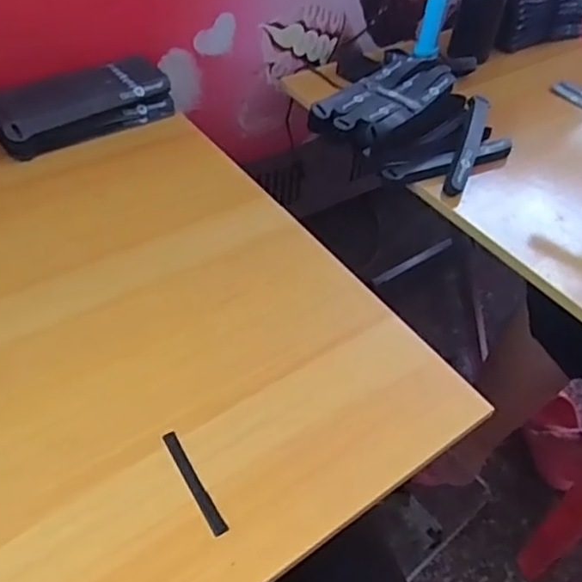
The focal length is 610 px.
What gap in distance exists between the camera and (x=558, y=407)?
1.119 metres

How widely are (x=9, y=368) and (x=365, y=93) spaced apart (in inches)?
22.74

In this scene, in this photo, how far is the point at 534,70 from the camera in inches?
45.90

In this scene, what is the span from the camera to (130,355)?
503 mm

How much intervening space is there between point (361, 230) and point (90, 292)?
1.074 m

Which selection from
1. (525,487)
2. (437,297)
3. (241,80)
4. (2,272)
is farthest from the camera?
(437,297)

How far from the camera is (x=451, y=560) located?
0.991 meters

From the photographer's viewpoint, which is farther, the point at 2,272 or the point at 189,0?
the point at 189,0

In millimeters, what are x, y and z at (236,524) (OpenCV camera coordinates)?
(-36, 157, 426)

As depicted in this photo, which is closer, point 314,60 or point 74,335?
point 74,335

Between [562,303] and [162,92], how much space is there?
1.734 feet

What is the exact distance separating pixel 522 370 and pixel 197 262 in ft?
1.750

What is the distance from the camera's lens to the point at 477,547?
1015mm

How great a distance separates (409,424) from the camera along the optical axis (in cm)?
48.2

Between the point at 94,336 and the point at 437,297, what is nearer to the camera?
the point at 94,336

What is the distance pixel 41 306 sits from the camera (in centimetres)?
52.2

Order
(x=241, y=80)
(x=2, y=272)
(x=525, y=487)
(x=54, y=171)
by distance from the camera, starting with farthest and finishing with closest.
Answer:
(x=525, y=487) > (x=241, y=80) > (x=54, y=171) > (x=2, y=272)

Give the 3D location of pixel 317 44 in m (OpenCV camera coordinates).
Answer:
(0.042, -0.390, 0.949)

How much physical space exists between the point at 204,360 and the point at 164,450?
7.8cm

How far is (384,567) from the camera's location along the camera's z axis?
0.518 meters

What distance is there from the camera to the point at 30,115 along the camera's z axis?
0.678 meters

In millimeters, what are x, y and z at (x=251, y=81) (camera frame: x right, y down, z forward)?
(-61, -326, 936)
